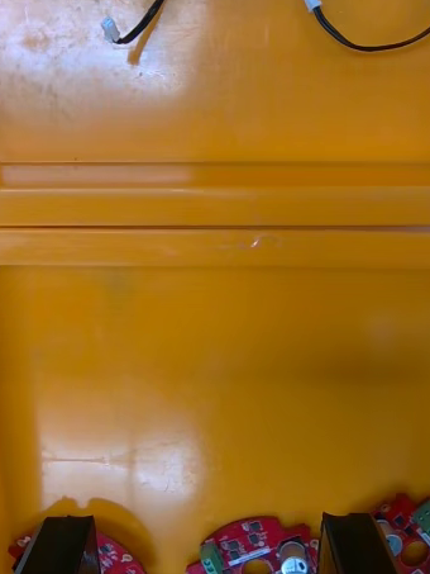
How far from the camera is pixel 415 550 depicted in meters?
0.31

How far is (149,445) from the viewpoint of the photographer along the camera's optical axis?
0.959ft

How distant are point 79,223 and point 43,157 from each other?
0.08 m

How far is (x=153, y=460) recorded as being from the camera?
0.29 metres

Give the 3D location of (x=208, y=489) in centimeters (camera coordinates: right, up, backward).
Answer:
(-0.4, -12.4, -30.2)

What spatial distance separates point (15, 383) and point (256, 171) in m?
0.18

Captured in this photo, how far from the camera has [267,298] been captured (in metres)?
0.27

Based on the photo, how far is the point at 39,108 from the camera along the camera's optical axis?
239mm

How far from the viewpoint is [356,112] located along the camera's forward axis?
24.0 centimetres

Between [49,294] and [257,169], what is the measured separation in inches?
4.98

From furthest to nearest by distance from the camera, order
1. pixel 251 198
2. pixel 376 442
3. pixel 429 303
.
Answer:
pixel 376 442
pixel 429 303
pixel 251 198

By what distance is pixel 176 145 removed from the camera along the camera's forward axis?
0.24m

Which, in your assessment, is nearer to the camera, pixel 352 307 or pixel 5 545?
pixel 352 307

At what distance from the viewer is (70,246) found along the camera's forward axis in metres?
0.19

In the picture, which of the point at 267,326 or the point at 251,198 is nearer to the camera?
the point at 251,198

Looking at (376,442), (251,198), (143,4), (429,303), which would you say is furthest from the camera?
(376,442)

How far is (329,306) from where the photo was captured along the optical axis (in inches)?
10.49

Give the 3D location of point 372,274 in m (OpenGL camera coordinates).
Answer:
(0.083, 0.007, -0.261)

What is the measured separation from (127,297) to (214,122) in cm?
9.9

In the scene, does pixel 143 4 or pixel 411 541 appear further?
pixel 411 541

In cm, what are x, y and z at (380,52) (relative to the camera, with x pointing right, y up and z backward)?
(7.7, 10.9, -23.2)

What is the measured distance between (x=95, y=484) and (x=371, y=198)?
23.2cm

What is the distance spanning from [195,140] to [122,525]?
0.24 metres
